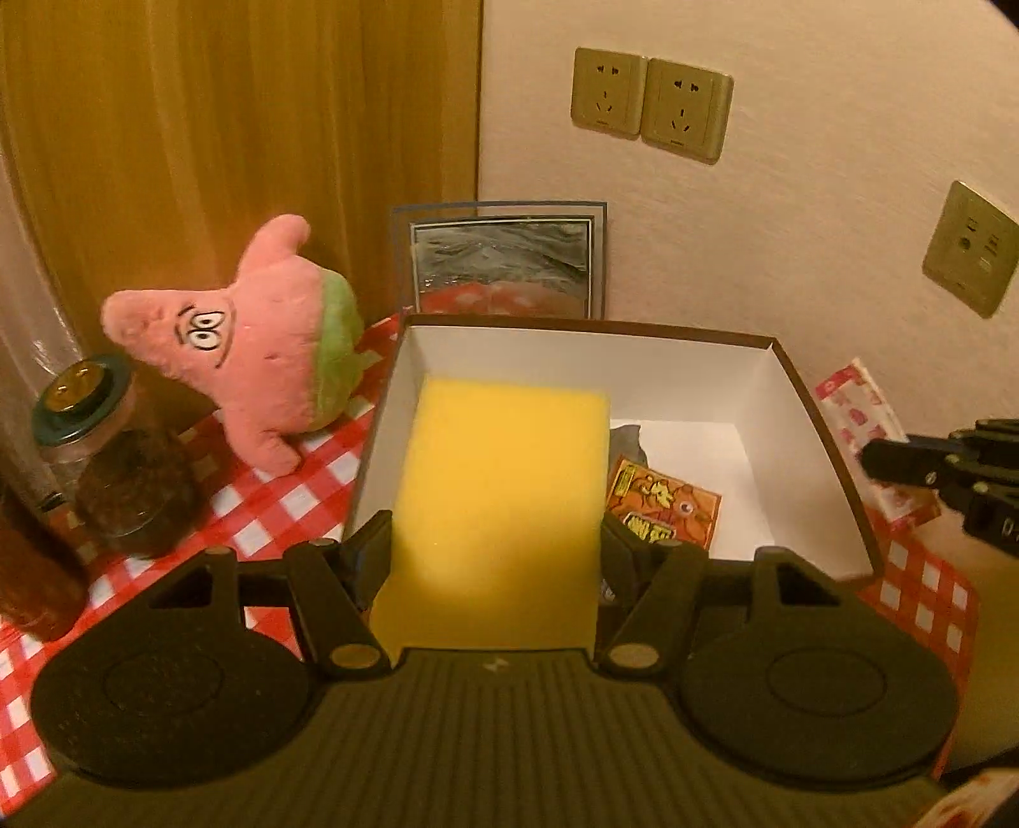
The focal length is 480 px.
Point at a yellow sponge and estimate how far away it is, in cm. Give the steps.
Position in the image: (500, 501)
Edge pixels: (393, 516), (598, 537)
Size in pixels = √((598 − 393)² + (537 − 516)²) = 206 px
Real size ≈ 6.0 cm
Distance from the camera = focal length × real size ÷ size in pixels = 480 × 6.0 ÷ 206 = 14.0 cm
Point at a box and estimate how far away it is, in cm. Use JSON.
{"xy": [726, 415], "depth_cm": 45.0}
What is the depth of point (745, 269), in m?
0.396
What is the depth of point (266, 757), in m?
0.038
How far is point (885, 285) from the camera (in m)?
0.294
